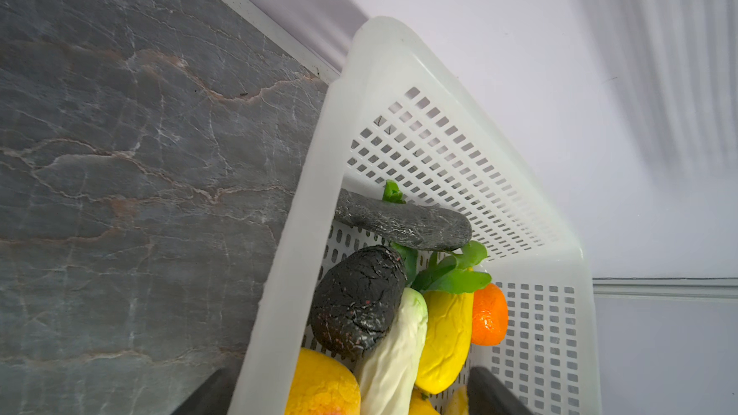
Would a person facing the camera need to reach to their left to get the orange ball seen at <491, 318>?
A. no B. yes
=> B. yes
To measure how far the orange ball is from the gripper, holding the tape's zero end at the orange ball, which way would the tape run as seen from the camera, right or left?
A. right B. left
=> B. left
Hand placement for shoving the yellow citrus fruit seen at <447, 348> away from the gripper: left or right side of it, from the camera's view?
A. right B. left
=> B. left
